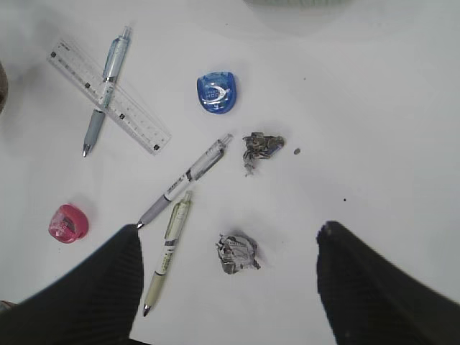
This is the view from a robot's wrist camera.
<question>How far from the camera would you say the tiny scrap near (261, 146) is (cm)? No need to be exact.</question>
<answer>about 34 centimetres</answer>
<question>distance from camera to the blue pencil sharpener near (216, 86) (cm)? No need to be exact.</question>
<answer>about 34 centimetres</answer>
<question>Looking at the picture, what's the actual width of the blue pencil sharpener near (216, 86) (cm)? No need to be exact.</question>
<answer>about 4 centimetres</answer>
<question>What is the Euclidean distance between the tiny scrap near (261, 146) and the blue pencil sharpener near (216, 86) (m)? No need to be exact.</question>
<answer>about 0.07 metres</answer>
